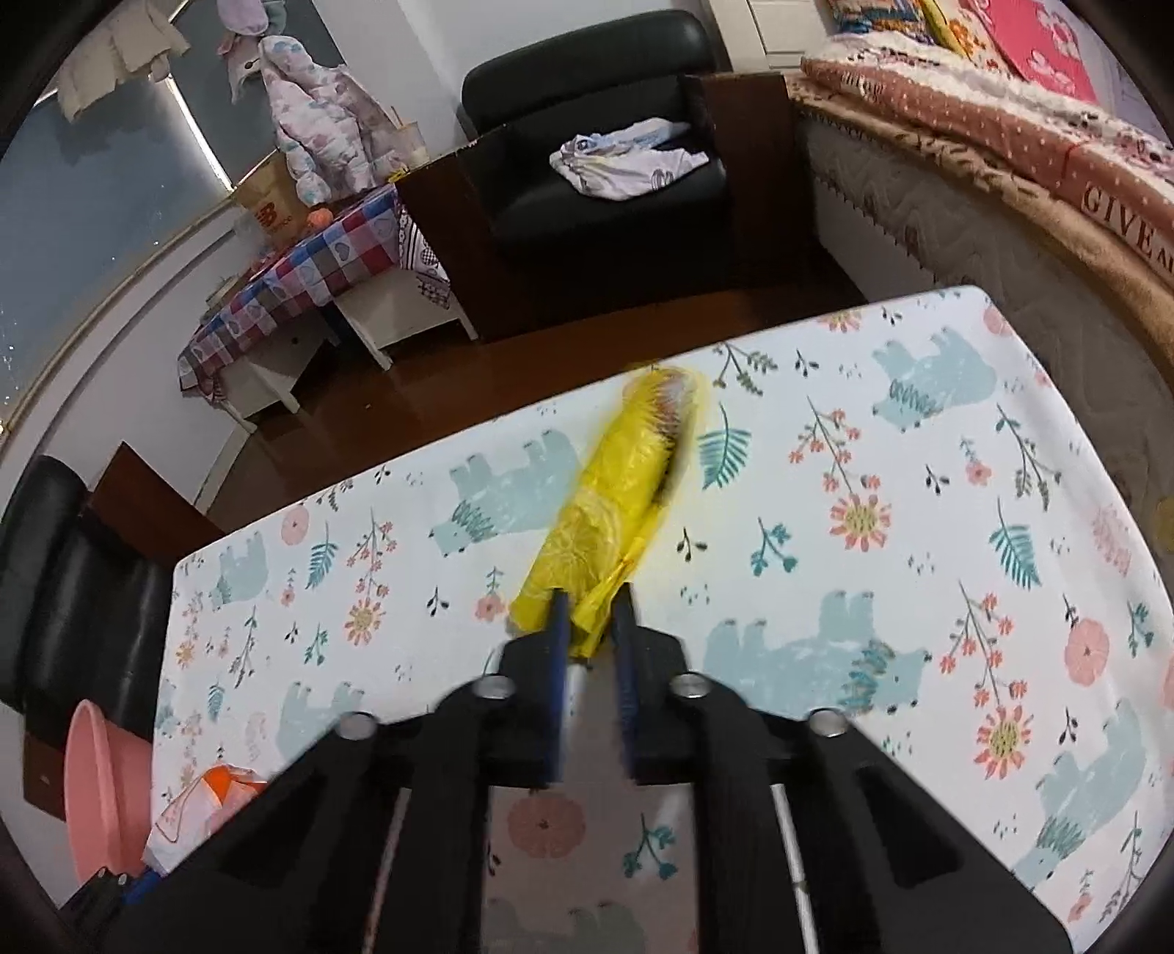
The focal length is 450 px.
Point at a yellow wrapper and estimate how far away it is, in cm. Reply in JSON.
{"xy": [601, 531], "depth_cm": 12.3}
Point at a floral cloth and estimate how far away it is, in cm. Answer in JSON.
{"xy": [907, 508], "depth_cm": 11.7}
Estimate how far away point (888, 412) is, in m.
0.14
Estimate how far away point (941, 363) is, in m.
0.14
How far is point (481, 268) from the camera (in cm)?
100.8
